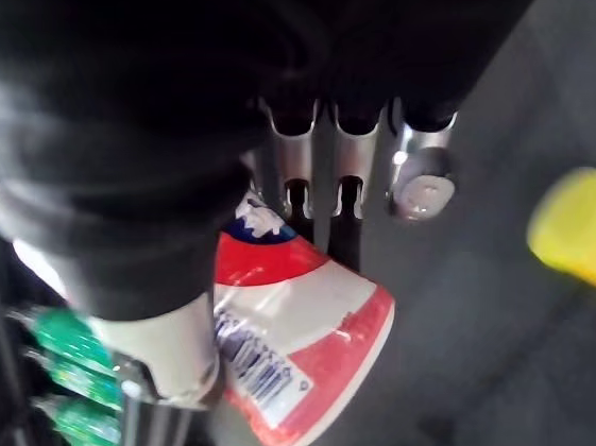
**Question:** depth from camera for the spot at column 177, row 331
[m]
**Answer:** I'd estimate 0.067 metres.

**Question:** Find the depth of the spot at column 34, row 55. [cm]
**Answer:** I'd estimate 3.9 centimetres.

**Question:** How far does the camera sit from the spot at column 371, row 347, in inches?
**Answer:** Close to 3.3 inches.

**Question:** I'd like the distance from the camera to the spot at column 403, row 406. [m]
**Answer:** 0.558 metres from the camera.

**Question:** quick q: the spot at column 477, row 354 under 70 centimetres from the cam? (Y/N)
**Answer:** Y.

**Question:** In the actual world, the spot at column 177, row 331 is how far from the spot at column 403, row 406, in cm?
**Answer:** I'd say 61.7 centimetres.

